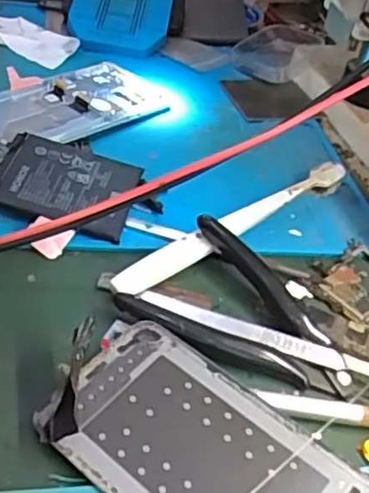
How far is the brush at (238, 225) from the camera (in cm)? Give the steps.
Edges: (113, 292), (342, 166)
True size across the line of sight ≈ 14.7 cm
Size in the image = √((342 − 113)² + (292 − 166)²) = 261 px
Focal length ≈ 640 px
Distance from the camera = focal length × true size ÷ size in the image = 640 × 14.7 ÷ 261 = 36.0 cm
